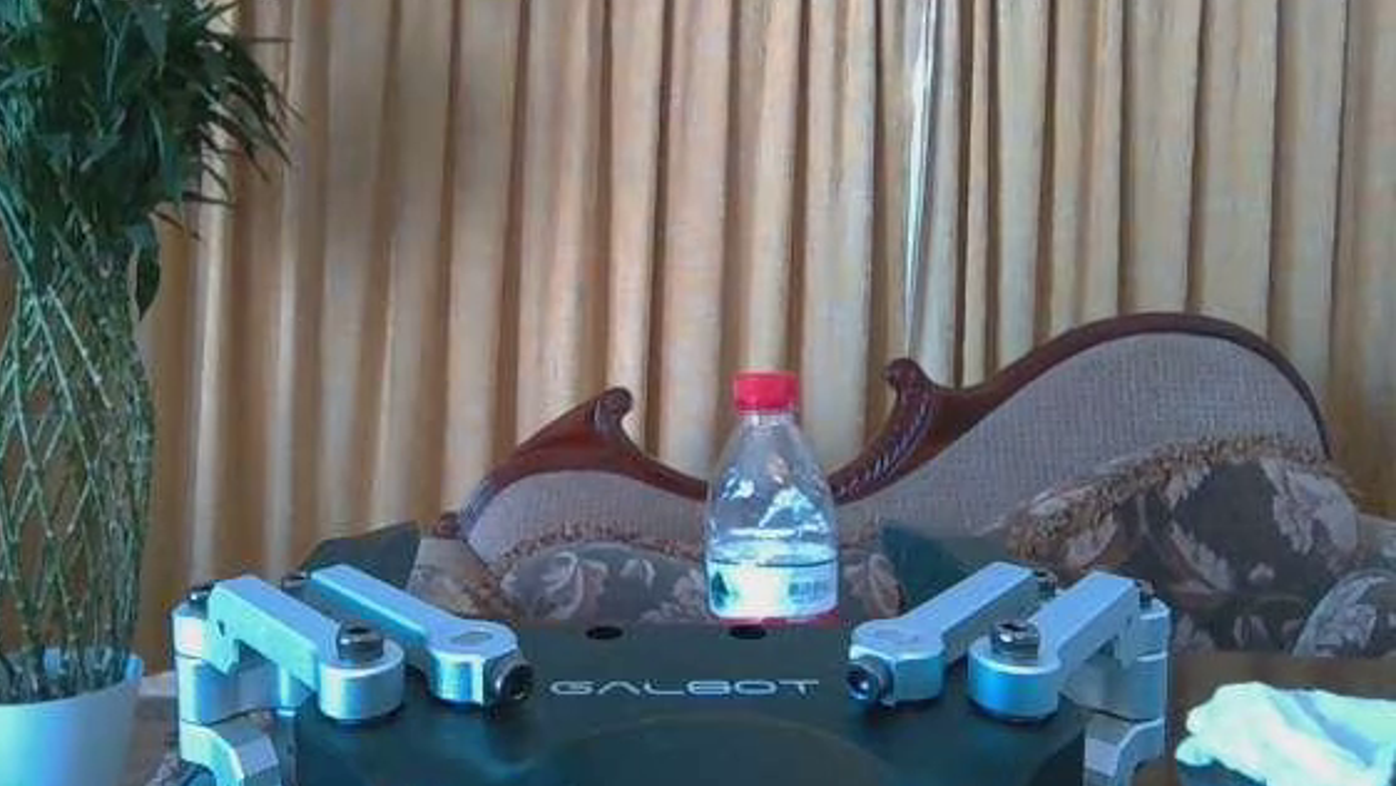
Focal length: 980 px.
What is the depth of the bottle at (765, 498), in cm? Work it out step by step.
Real span ≈ 6.2 cm
Edges: (707, 498), (832, 498)
Apparent span = 832 - 707 = 125 px
Depth = focal length × real span / apparent span = 980 × 6.2 / 125 = 48.6 cm
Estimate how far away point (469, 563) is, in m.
1.72
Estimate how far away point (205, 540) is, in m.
2.43
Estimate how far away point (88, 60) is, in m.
1.71
